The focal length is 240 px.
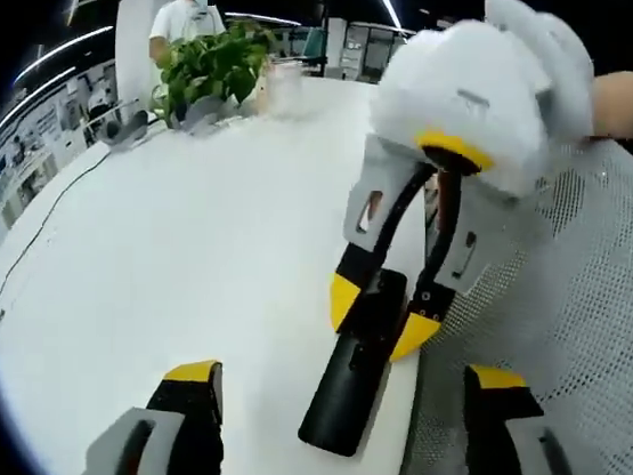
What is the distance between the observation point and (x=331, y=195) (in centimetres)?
31.7

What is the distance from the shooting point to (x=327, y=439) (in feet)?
0.394

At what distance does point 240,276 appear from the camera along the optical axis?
0.723 ft

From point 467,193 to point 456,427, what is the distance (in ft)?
0.545

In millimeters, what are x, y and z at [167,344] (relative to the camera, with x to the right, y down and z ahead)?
(-133, 89, 165)

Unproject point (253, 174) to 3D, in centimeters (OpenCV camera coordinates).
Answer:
(-9.7, -9.6, 35.0)

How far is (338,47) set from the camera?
145.21 inches

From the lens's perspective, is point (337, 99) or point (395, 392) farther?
point (337, 99)

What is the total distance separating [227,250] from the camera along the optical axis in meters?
0.243

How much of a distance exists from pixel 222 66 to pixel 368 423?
68.4 centimetres

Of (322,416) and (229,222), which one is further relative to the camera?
(229,222)

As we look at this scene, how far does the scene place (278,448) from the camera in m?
0.117

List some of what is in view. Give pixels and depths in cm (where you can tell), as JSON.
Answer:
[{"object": "white mesh chair", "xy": [608, 296]}, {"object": "white table", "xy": [175, 250], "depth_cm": 23.8}, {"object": "black remote", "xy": [340, 410], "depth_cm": 13.5}, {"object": "thin cable", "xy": [48, 216]}, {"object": "person", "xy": [186, 16]}, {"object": "potted plant", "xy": [209, 67], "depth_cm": 42.6}]

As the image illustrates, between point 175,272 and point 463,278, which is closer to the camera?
point 463,278

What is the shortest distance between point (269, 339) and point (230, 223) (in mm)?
149

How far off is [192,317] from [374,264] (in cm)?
16.2

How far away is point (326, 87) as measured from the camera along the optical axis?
36.86 inches

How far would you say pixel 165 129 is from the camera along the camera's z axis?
53.1 cm
